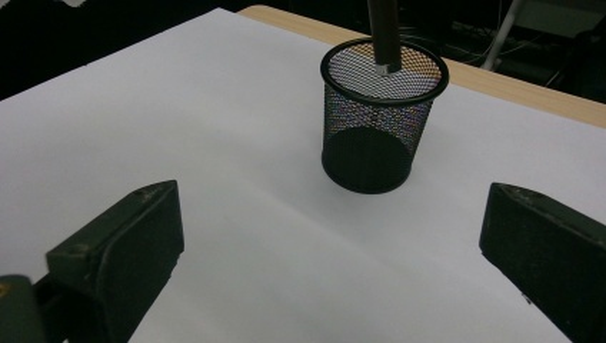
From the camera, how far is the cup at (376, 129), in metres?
0.215 metres
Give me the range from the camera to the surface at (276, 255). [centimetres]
23.2 centimetres
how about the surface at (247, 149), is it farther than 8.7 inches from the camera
yes
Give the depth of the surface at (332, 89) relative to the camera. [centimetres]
21.3 centimetres
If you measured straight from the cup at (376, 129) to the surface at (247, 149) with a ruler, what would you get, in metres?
0.140 metres
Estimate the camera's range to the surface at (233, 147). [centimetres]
31.0 centimetres
